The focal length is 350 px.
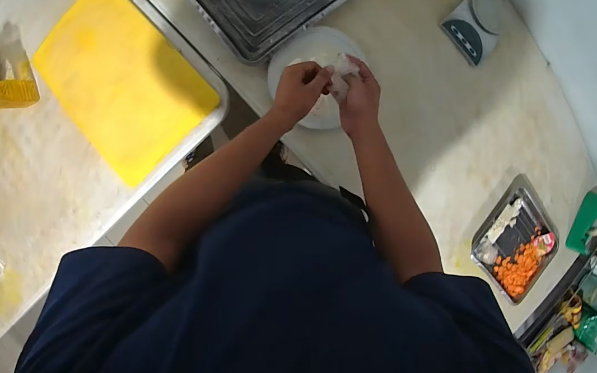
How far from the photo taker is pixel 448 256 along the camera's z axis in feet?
2.85

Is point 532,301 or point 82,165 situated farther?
point 532,301

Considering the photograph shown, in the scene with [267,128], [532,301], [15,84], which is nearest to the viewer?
[267,128]

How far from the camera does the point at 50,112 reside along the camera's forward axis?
684mm

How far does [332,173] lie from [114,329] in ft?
2.06

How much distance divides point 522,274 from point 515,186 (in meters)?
0.29

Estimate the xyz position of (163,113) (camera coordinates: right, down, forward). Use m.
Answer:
(-0.290, -0.155, 0.693)

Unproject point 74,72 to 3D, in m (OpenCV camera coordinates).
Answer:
(-0.518, -0.258, 0.647)

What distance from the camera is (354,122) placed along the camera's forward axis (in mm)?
576

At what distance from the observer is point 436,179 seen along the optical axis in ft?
2.70

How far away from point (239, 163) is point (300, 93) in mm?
156

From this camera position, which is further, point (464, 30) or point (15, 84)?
point (464, 30)

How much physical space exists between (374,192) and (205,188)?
25.5 cm

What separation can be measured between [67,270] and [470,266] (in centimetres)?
96.4

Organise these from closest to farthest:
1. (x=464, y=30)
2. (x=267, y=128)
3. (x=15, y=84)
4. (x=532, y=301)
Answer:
(x=267, y=128), (x=15, y=84), (x=464, y=30), (x=532, y=301)

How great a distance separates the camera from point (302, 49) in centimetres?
69.2

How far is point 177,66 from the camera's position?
26.53 inches

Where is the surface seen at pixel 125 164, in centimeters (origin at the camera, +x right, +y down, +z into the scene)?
(-39.3, -4.4, 71.6)

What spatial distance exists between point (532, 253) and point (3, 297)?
1.68m

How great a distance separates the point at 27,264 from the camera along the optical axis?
75.4 centimetres

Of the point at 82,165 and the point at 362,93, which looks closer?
the point at 362,93

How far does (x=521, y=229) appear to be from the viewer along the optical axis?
0.88 m

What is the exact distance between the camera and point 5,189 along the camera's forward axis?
714mm
